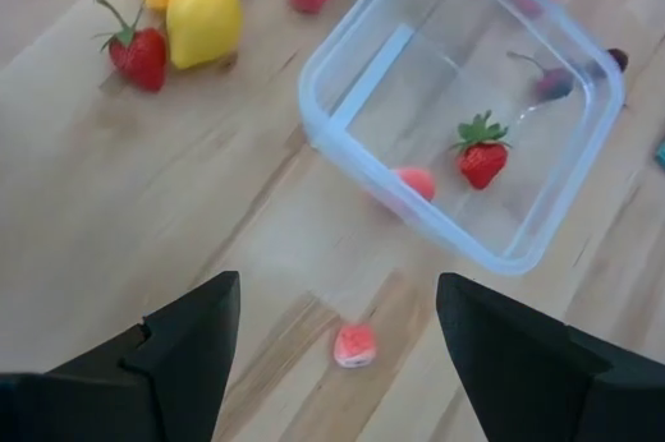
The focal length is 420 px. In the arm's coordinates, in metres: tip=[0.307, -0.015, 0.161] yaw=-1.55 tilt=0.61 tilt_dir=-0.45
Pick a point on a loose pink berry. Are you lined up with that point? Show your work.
Loose pink berry: pixel (354, 345)
Spot straight below the gripper: (244, 292)
Error right in the image ≈ 0.064 m
Error up in the image ≈ -0.032 m
Image right, in the arm's axes = (cos(yaw), sin(yaw)) = (cos(-1.55), sin(-1.55)) = (0.021, -1.000)
Image up, in the arm's axes = (-sin(yaw), cos(yaw)) = (1.000, 0.021)
Move = error right × image right + error up × image up = 0.064 × (0.021, -1.000) + (-0.032) × (1.000, 0.021) = (-0.031, -0.065) m
Target = tip + move = (0.307, -0.015) + (-0.031, -0.065) = (0.276, -0.080) m
Distance to move = √((-0.031)² + (-0.065)²) = 0.072 m
Lined up (within 0.02 m)? 0.072 ≥ 0.02, so no
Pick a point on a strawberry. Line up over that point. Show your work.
Strawberry: pixel (480, 161)
Spot straight below the gripper: (244, 292)
Error right in the image ≈ 0.153 m
Error up in the image ≈ 0.087 m
Image right, in the arm's axes = (cos(yaw), sin(yaw)) = (cos(-1.55), sin(-1.55)) = (0.021, -1.000)
Image up, in the arm's axes = (-sin(yaw), cos(yaw)) = (1.000, 0.021)
Move = error right × image right + error up × image up = 0.153 × (0.021, -1.000) + 0.087 × (1.000, 0.021) = (0.090, -0.151) m
Target = tip + move = (0.307, -0.015) + (0.090, -0.151) = (0.397, -0.166) m
Distance to move = √(0.090² + (-0.151)²) = 0.176 m
Lined up already (within 0.02 m)? 0.176 ≥ 0.02, so no
